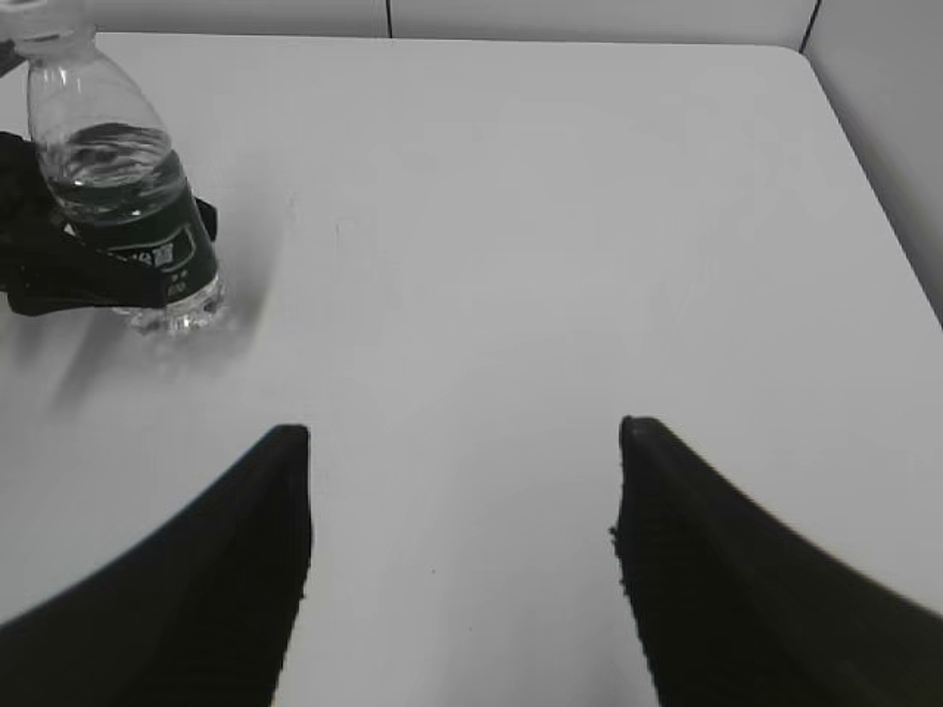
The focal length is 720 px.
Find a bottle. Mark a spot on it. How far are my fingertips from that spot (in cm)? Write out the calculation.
Where the fingertips would meet: at (467, 478), depth: about 12.1 cm
Bottle: at (109, 162), depth: about 33.6 cm
Ahead = object depth - fingertip depth = 33.6 - 12.1 = 21.5 cm
Right of the fingertips: about -16.7 cm
Down from the fingertips: about -10.1 cm
Total distance = sqrt(ahead^2 + right^2 + down^2) = sqrt(21.5^2 + (-16.7)^2 + (-10.1)^2) = 29.0 cm
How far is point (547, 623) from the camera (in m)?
0.336
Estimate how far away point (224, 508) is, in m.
0.089
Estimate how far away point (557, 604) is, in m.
0.342
